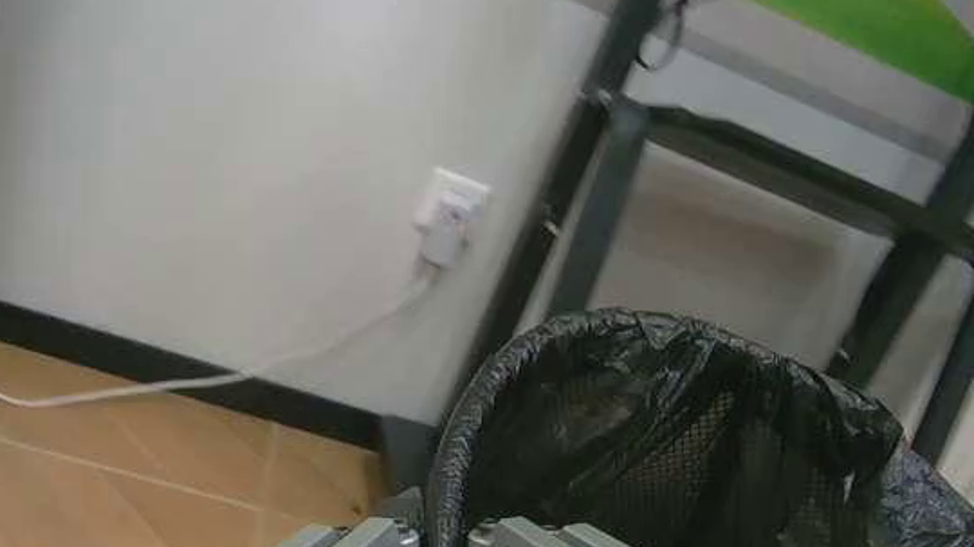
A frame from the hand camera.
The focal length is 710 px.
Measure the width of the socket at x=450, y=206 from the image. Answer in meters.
Approximately 0.080 m.
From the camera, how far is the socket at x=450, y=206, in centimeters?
The depth is 96.8 cm.
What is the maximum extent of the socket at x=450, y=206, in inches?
It comes to about 5.1 in.
